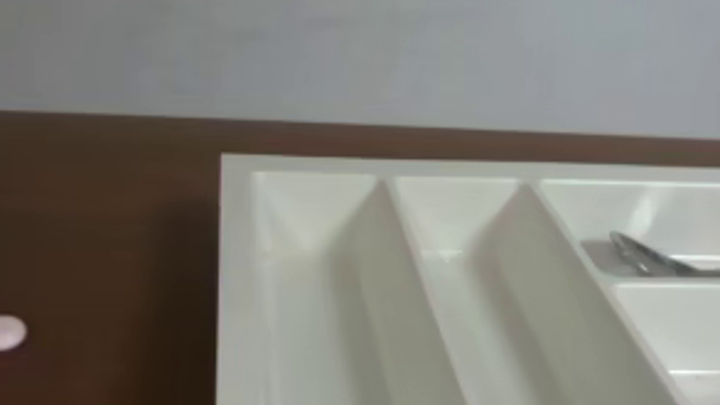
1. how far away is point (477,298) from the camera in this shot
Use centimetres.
44.4 centimetres.
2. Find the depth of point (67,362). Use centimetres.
35.4 centimetres.
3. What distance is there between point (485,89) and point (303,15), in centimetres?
15.4 centimetres.
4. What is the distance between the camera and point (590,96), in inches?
25.7 inches.
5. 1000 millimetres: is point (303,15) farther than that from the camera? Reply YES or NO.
NO.
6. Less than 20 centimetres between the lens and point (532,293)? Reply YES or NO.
NO.
